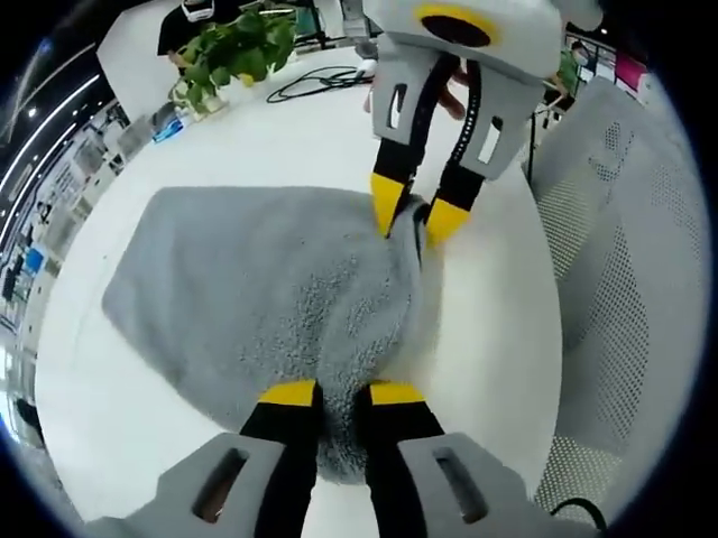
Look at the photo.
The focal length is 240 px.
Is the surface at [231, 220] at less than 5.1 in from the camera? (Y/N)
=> N.
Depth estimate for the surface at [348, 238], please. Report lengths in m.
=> 0.161 m.
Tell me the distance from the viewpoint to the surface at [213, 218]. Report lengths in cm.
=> 19.3 cm.
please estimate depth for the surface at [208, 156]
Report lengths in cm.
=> 31.9 cm.
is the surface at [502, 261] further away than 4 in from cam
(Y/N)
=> Y.
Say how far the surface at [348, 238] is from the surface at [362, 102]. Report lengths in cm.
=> 31.3 cm.
